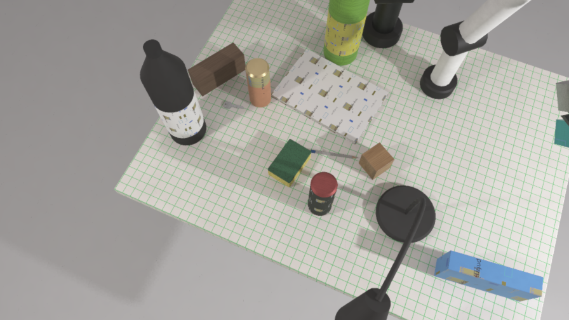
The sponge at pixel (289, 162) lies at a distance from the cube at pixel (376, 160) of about 19.0 cm.
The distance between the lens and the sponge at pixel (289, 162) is 98.6 cm.
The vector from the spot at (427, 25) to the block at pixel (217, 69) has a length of 165.2 cm.
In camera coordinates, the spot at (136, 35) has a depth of 232.3 cm.
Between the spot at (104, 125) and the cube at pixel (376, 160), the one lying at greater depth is the spot at (104, 125).
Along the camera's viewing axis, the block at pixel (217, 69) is 105.2 cm out.
